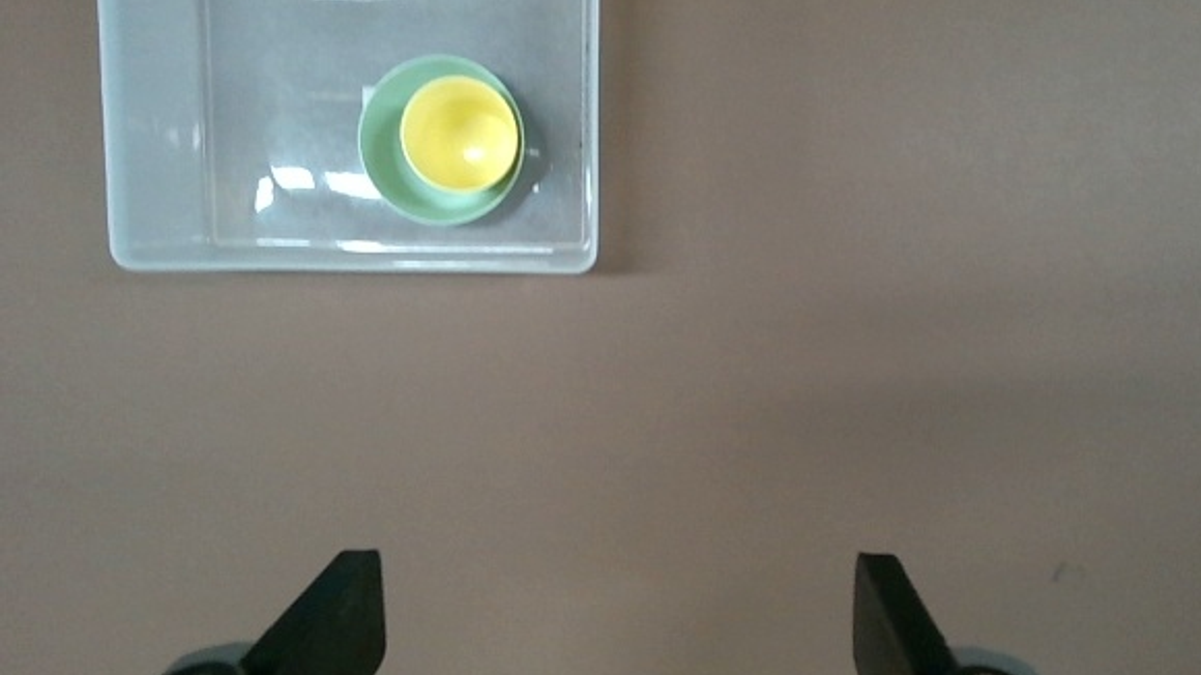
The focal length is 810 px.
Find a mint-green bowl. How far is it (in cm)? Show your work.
Location: (386, 166)
Opposite edges: (442, 54), (442, 224)
Size in the image = 224 − 54 = 170 px
Actual size ≈ 12.2 cm
Depth = focal length × actual size / size in the image = 810 × 12.2 / 170 = 58.1 cm
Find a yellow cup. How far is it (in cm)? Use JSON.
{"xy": [458, 131], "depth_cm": 59.4}
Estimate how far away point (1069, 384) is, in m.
0.65
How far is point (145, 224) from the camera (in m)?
0.55
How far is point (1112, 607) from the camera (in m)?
0.67
